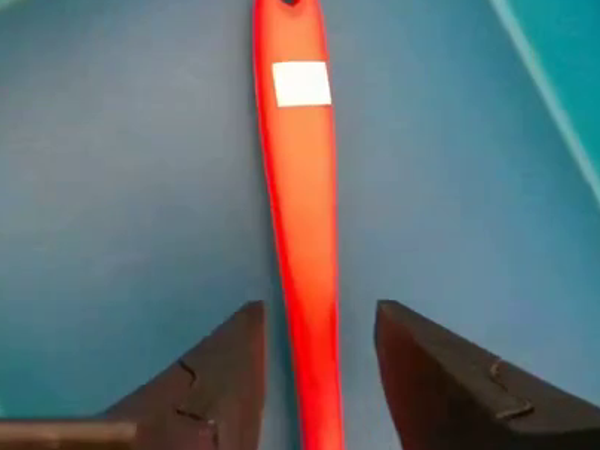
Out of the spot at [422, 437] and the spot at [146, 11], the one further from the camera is the spot at [146, 11].
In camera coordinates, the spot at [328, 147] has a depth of 4.7 inches.
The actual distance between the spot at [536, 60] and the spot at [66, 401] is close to 6.2 inches.
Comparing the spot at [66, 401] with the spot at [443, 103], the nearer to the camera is the spot at [66, 401].
